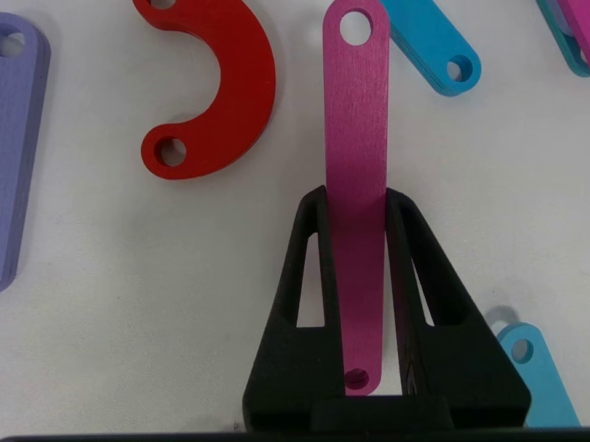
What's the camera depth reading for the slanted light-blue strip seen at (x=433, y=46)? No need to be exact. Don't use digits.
One hundred forty millimetres.
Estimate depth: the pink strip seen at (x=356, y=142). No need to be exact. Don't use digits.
One hundred eleven millimetres.
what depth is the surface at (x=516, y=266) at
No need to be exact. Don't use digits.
One hundred fifty-one millimetres.
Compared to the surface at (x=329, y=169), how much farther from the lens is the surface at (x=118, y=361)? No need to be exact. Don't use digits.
Twenty-six millimetres.
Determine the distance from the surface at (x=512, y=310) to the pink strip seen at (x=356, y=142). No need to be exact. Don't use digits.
One hundred millimetres.
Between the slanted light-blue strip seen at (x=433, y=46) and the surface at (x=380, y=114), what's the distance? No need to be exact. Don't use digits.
Fifty-four millimetres.
